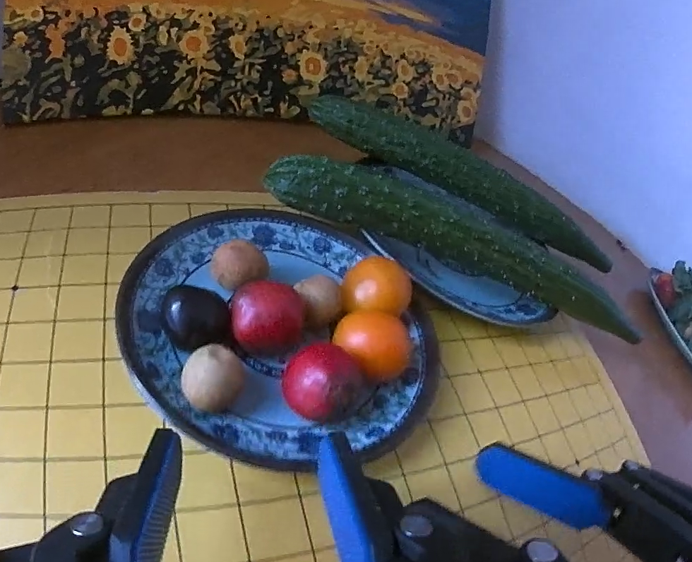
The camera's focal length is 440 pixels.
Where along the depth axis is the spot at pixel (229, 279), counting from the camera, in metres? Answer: approximately 0.188 metres
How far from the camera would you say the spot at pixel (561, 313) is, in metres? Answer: approximately 0.306 metres
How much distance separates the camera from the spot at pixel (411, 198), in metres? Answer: approximately 0.226 metres
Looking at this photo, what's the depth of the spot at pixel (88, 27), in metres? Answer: approximately 0.261 metres
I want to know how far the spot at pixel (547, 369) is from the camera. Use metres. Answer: approximately 0.252 metres
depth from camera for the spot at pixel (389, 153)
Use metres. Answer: approximately 0.303 metres
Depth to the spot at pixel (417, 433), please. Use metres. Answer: approximately 0.184 metres
